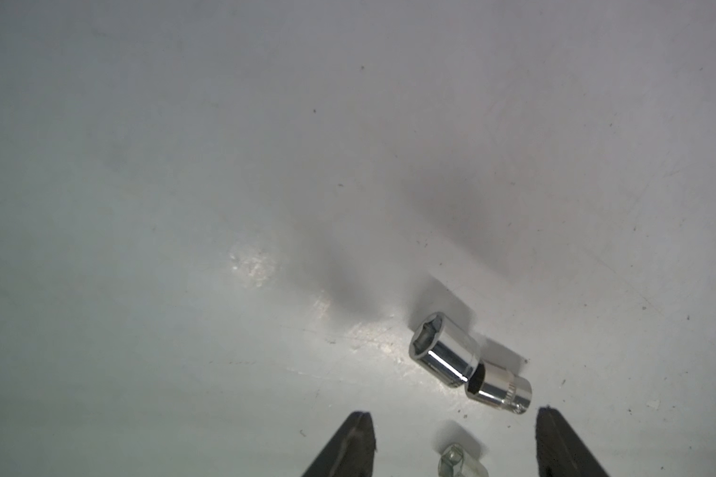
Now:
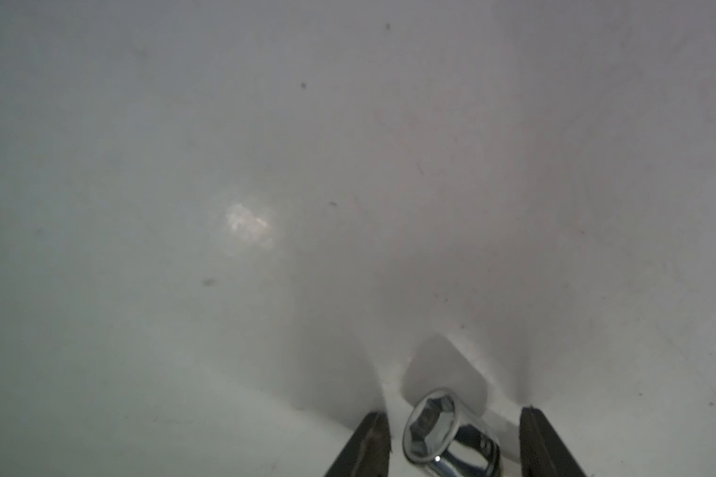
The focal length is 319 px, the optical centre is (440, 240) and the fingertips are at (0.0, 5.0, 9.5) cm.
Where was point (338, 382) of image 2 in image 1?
[356, 317]
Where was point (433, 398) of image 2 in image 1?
[428, 322]
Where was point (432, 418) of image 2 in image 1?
[429, 335]
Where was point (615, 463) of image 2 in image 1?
[580, 368]
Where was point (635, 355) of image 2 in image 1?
[573, 273]
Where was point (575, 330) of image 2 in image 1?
[524, 257]
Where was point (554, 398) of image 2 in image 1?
[519, 315]
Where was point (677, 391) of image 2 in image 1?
[614, 300]
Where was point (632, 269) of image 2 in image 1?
[554, 206]
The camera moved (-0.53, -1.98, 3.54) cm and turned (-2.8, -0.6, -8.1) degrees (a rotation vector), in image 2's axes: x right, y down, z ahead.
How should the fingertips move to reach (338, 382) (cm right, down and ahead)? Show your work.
Same point in image 1: (356, 317)
Lens distortion: small
Corrected for the turn = (356, 317) rotated by (2.8, 0.6, 8.1) degrees = (352, 288)
Parallax in y = 288 - 382 = -94 px
Pixels from centre = 288 - 240 = 48 px
Depth = (focal length * move down - pixels from centre * move ahead) / parallax = (319 * (-1.98) - 48 * 3.54) / (-94) = (-631.62 - 169.92) / (-94) = -801.54 / (-94) = 8.5 cm
Right of the camera ≈ -2.7 cm
Down from the camera ≈ 3.6 cm
From the fingertips = (right, down, depth) - fingertips = (-2.7, 3.6, 8.5) - (0.0, 5.0, 9.5) = (-2.7, -1.4, -1.0) cm
Would closing now pinch that exact spot? maybe
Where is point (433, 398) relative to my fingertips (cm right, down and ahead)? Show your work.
Same point in image 1: (428, 322)
Lens distortion: small
Corrected for the turn = (428, 322) rotated by (2.8, 0.6, 8.1) degrees = (421, 303)
Parallax in y = 303 - 398 = -95 px
Pixels from centre = 303 - 240 = 63 px
Depth = (focal length * move down - pixels from centre * move ahead) / parallax = (319 * (-1.98) - 63 * 3.54) / (-95) = (-631.62 - 223.02) / (-95) = -854.64 / (-95) = 9.0 cm
Right of the camera ≈ -0.2 cm
Down from the camera ≈ 4.2 cm
From the fingertips = (right, down, depth) - fingertips = (-0.2, 4.2, 9.0) - (0.0, 5.0, 9.5) = (-0.2, -0.8, -0.5) cm
Would closing now pinch that exact spot? yes
